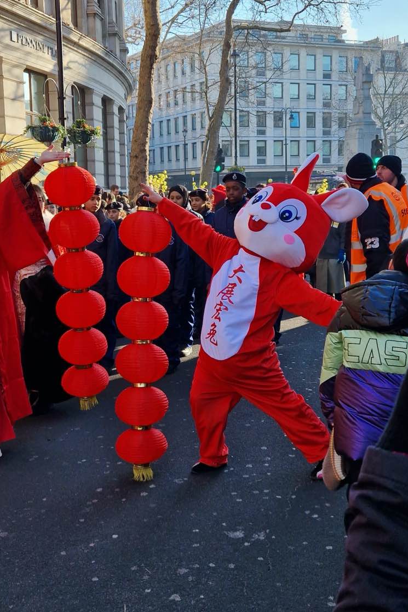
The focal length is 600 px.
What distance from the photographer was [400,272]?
2.40 metres

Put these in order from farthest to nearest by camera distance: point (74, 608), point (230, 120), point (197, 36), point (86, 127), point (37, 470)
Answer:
point (230, 120)
point (197, 36)
point (86, 127)
point (37, 470)
point (74, 608)

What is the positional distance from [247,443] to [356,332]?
244 centimetres

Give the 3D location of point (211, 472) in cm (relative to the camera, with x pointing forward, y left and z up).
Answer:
(411, -5, -113)

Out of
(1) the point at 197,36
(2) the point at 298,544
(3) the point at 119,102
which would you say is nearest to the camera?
(2) the point at 298,544

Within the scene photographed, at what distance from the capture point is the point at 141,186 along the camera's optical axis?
3753 millimetres

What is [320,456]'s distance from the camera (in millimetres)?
3762

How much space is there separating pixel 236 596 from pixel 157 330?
1659mm

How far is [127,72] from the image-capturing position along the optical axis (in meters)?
26.5

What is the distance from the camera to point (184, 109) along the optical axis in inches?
2746

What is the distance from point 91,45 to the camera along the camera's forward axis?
66.9 feet

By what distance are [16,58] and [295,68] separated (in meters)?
56.1

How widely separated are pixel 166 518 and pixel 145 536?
0.71ft

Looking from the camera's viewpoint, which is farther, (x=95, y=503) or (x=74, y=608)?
(x=95, y=503)

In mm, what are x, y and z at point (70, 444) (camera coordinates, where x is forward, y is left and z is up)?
(4718, 1031, -1070)

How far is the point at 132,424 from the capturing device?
3.93 m

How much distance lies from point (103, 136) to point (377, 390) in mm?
22713

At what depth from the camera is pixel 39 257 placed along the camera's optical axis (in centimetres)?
454

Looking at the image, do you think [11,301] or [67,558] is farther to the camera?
[11,301]

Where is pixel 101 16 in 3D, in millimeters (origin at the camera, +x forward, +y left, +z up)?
(22177, 3769, 10654)

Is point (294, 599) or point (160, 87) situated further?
point (160, 87)

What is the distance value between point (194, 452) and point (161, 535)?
46.9 inches

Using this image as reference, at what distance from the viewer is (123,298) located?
24.8 ft
